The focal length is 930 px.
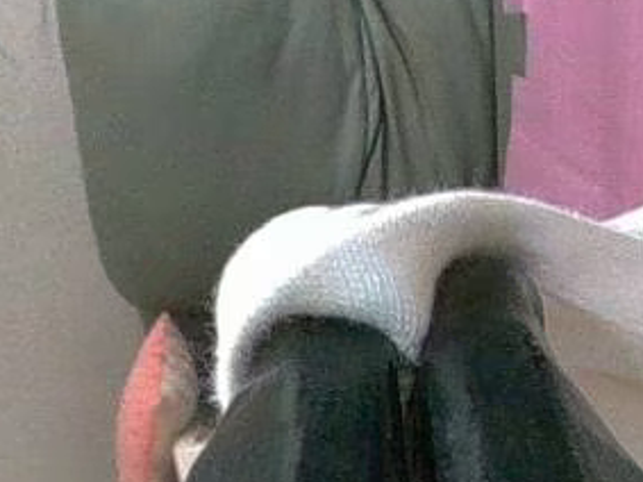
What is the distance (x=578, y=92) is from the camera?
82.3 centimetres

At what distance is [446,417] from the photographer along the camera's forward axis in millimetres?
72

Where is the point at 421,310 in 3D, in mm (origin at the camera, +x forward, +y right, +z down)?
(82, 9, 6)

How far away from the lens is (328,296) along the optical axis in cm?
8.2

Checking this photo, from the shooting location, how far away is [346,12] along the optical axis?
1020 millimetres

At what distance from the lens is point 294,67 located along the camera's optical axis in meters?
1.01

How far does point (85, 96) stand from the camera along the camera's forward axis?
1.06 metres

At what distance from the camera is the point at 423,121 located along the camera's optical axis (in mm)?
1075

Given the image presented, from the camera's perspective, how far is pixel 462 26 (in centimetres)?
105.7

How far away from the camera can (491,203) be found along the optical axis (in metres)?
0.09

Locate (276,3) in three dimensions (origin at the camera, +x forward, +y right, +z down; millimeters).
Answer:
(996, -50, -256)

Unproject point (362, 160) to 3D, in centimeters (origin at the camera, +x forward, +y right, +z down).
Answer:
(104.3, 4.6, -9.0)
